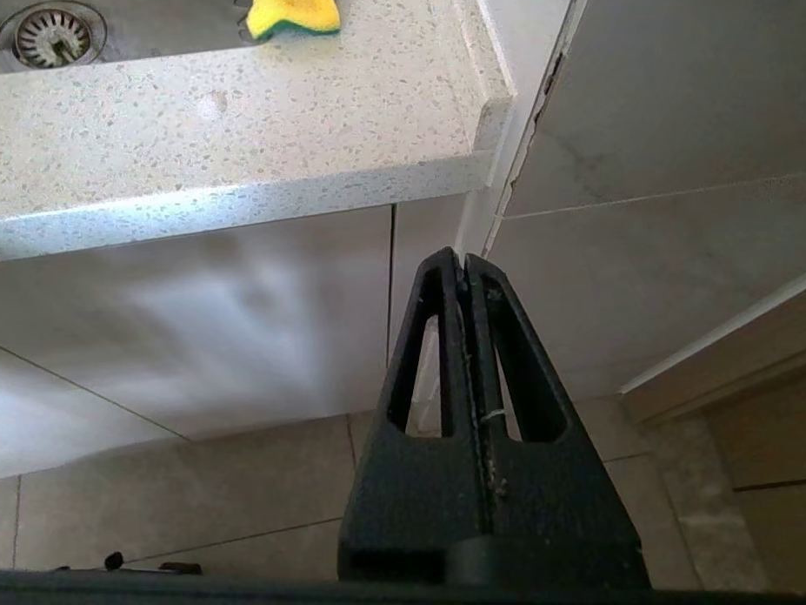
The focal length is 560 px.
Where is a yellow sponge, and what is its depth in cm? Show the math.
Position in the image: (303, 10)
Edge pixels: (250, 8), (336, 8)
Size in pixels = 336 - 250 = 86 px
True size ≈ 5.4 cm
Depth = focal length × true size / size in pixels = 560 × 5.4 / 86 = 35.2 cm
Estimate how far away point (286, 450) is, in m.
1.17
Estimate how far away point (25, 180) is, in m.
0.31
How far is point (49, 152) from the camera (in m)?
0.32
